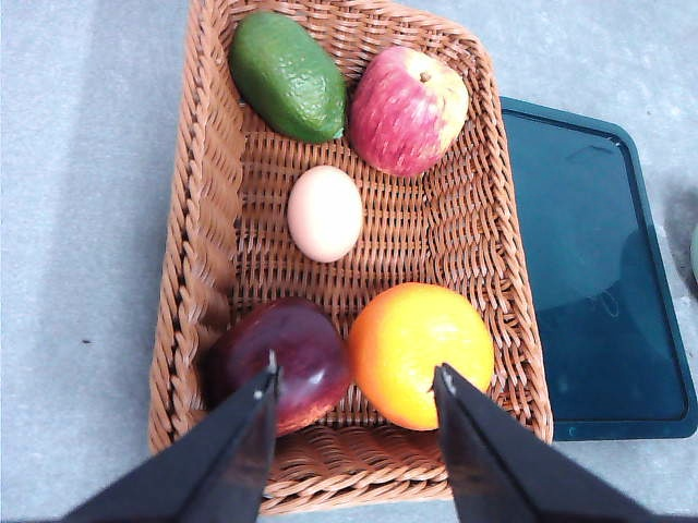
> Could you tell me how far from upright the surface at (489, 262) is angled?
25 deg
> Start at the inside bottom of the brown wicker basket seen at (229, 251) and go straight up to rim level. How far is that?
56 millimetres
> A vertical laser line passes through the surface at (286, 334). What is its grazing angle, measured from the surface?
77 deg
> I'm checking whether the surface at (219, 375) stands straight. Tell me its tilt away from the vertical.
32 deg
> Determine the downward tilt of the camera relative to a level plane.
63 deg
